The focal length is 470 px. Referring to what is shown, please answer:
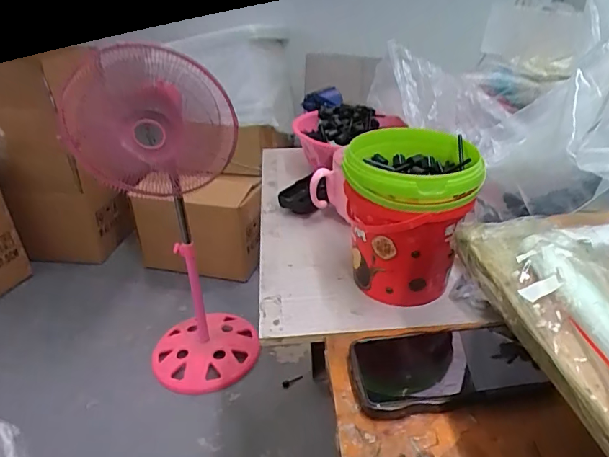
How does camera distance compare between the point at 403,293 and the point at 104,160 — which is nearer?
the point at 403,293

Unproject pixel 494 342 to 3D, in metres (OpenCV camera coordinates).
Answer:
(0.223, 0.133, 0.535)

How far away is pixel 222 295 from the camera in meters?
1.674

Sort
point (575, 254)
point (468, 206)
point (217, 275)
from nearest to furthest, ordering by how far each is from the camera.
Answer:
point (575, 254)
point (468, 206)
point (217, 275)

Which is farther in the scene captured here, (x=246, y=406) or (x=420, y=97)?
(x=246, y=406)

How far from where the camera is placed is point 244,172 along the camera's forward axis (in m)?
1.633

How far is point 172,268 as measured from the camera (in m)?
1.742

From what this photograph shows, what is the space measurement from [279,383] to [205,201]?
62.4 cm

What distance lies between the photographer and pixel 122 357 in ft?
4.902

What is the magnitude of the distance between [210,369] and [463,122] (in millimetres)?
1048

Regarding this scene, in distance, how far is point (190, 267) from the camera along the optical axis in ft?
4.407

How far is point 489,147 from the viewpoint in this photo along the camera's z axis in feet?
1.713

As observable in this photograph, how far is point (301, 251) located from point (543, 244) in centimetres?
32.4

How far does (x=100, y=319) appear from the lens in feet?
5.261

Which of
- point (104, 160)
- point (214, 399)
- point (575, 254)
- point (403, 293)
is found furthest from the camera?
point (214, 399)

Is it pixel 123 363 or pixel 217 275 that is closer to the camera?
pixel 123 363

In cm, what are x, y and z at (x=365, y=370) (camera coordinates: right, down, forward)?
(7.0, 16.0, 52.6)

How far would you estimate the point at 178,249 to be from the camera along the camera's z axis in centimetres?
122.5

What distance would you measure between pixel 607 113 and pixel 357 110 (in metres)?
0.342

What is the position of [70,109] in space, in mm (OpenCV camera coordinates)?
(-524, -268, 1093)

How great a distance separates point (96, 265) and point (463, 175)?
1.760 meters

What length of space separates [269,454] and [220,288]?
2.220ft

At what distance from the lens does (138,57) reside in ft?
3.144
